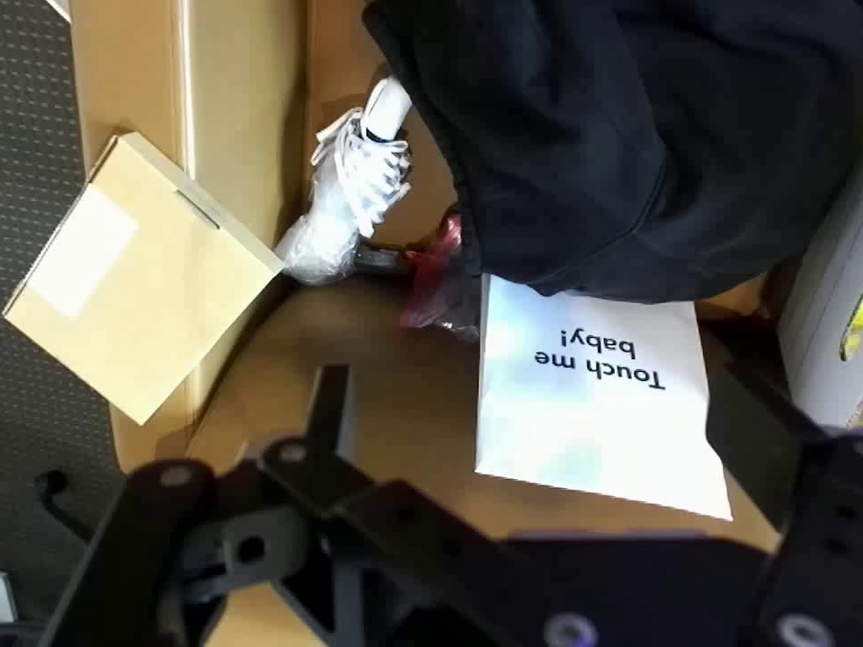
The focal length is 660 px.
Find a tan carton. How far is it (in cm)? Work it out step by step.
Position in the image: (142, 278)
Endpoints: (64, 219), (213, 346)
Span in the image = sqrt((213 - 64)^2 + (346 - 219)^2) = 196 px
True span: about 16.0 cm
Depth = focal length * true span / span in the image = 660 * 16.0 / 196 = 53.9 cm
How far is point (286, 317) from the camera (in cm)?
74.9
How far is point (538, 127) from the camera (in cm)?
56.6
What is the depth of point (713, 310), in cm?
80.4
